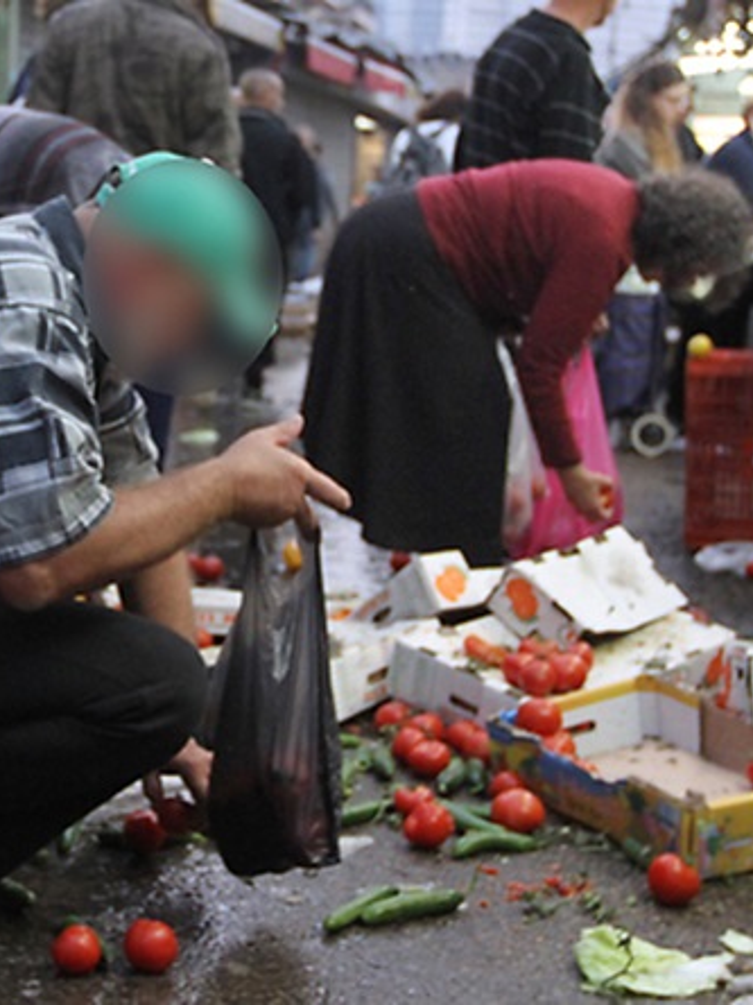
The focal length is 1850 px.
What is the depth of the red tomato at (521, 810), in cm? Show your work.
Edge pixels: (490, 810), (546, 810)
Actual span ≈ 11.8 cm
Span in pixels = 546 − 490 = 56 px
Distance from the camera = focal length × actual span / span in pixels = 1850 × 11.8 / 56 = 389.8 cm
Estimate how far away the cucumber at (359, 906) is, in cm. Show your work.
Edge pixels: (322, 932), (395, 885)
Actual span ≈ 15.8 cm
Span in pixels = √((395 − 322)² + (932 − 885)²) = 87 px
Distance from the camera = focal length × actual span / span in pixels = 1850 × 15.8 / 87 = 336.0 cm
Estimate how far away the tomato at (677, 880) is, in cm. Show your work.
Edge pixels: (673, 853), (673, 909)
Actual span ≈ 10.5 cm
Span in pixels = 909 − 853 = 56 px
Distance from the camera = focal length × actual span / span in pixels = 1850 × 10.5 / 56 = 346.9 cm
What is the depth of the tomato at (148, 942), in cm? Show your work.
Edge pixels: (151, 918), (151, 975)
Actual span ≈ 9.7 cm
Span in pixels = 975 − 918 = 57 px
Distance from the camera = focal length × actual span / span in pixels = 1850 × 9.7 / 57 = 314.8 cm
